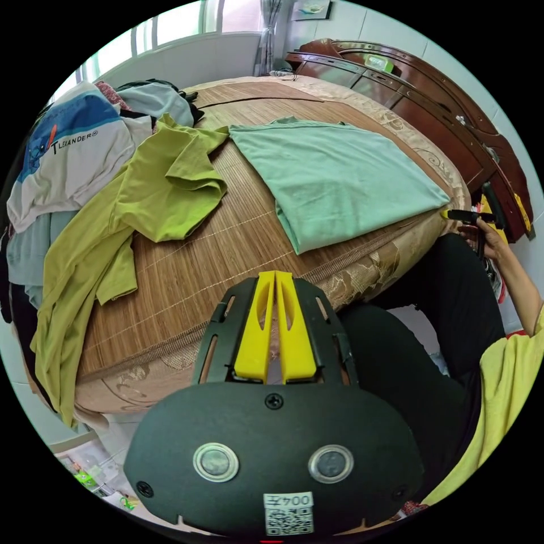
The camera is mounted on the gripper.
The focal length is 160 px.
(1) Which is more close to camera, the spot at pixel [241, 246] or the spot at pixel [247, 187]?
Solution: The spot at pixel [241, 246] is closer to the camera.
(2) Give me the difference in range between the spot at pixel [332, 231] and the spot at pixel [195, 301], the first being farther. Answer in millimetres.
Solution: 50 millimeters farther.
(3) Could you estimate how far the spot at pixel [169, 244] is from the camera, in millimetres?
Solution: Roughly 349 millimeters from the viewpoint.
